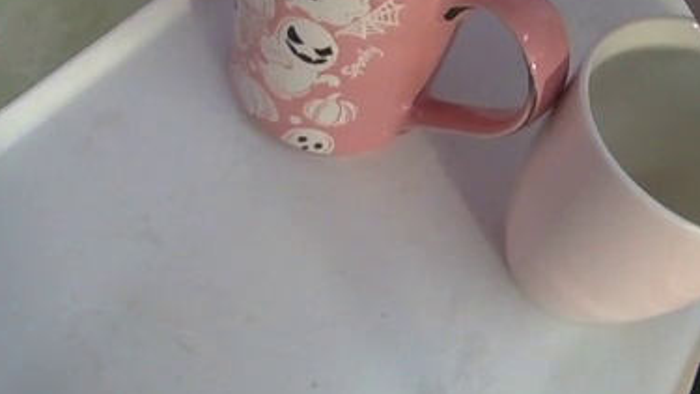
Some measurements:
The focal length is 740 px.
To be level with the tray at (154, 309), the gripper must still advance 12.5 cm.
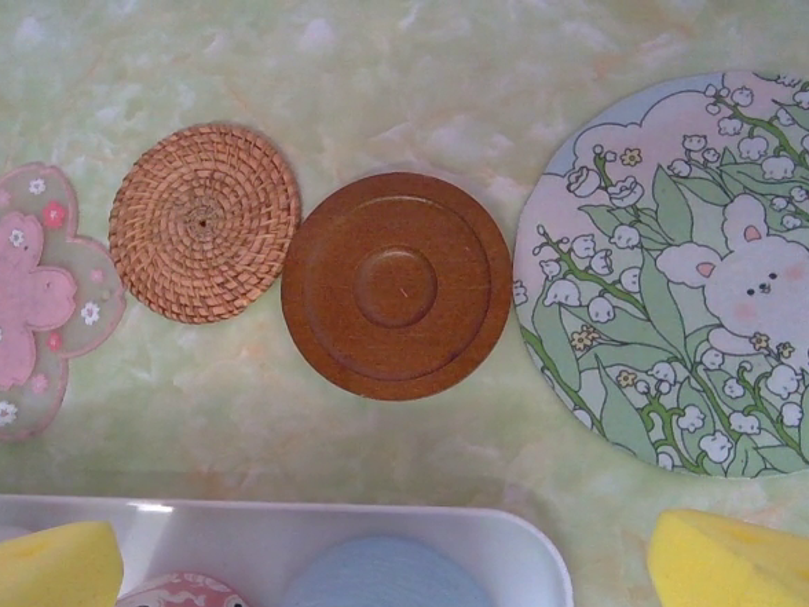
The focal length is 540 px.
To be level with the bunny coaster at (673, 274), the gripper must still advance 15.6 cm.
